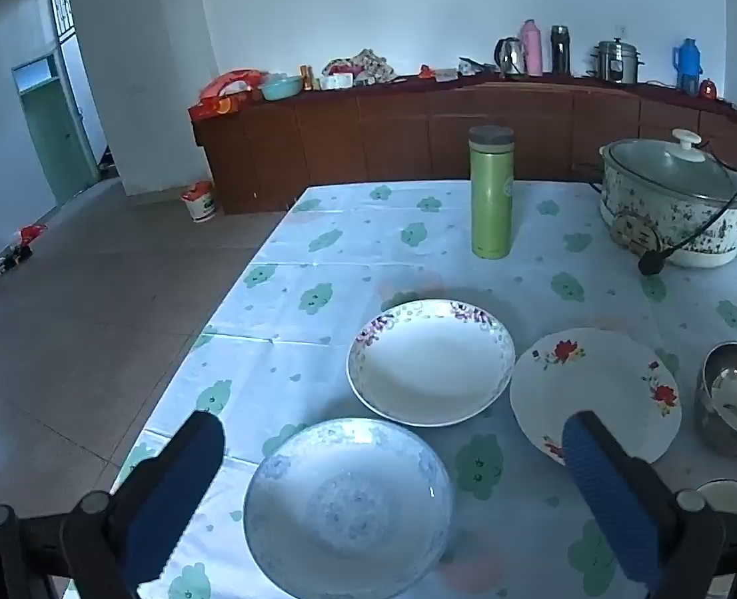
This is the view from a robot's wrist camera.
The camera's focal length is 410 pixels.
what is distance between the desk at (337,257) and the green flask at (492,192)

258 mm

What depth does the camera see point (681,314) at?

417 mm

How much distance lies between point (270,6) and point (681,314), point to point?

2937 mm

I'd like the distance from the camera to the desk at (337,257).

638 mm

how far is it point (178,67) to point (458,404)

3379 mm

Work out which of point (178,67) and the green flask at (492,192) is closer to the camera.

The green flask at (492,192)

How far does point (285,313) sit from point (423,502)?

322 mm

depth from camera for point (285,313)

548 mm

